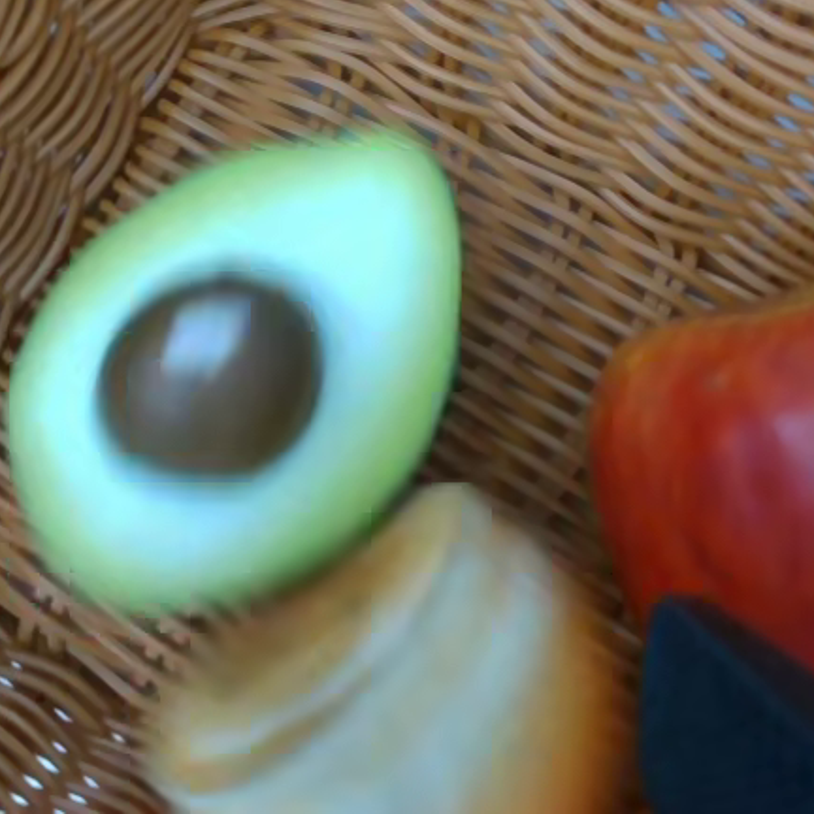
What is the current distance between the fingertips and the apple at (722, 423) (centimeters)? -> 7.0
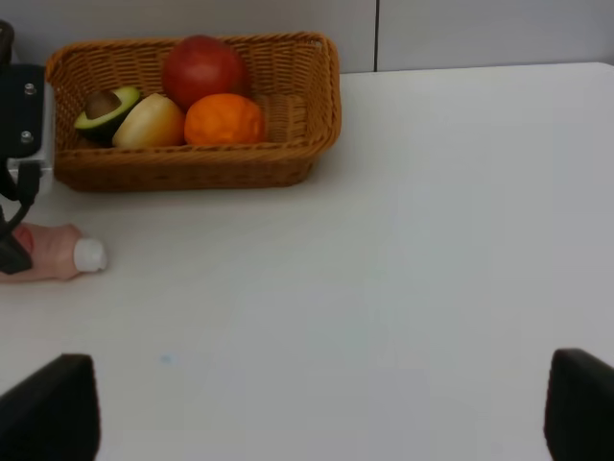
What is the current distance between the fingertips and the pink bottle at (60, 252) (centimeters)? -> 39.2
